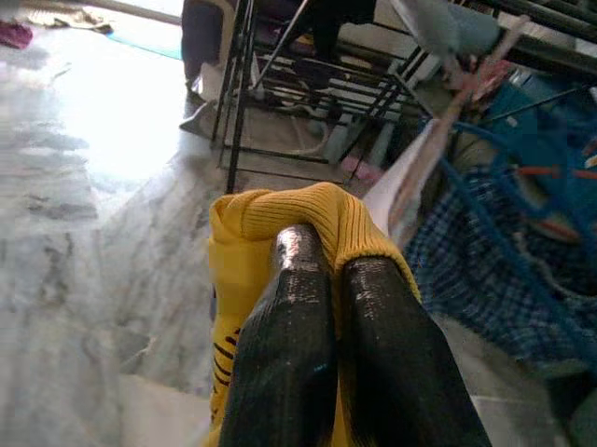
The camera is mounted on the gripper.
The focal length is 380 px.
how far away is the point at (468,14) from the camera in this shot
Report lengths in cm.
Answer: about 24.5 cm
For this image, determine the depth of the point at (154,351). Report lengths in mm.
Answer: about 863 mm
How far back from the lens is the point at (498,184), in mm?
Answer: about 507 mm
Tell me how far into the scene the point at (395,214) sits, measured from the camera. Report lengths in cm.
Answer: about 33.5 cm
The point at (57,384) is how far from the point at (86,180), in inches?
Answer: about 25.6 in
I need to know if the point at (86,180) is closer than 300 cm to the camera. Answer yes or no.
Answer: yes
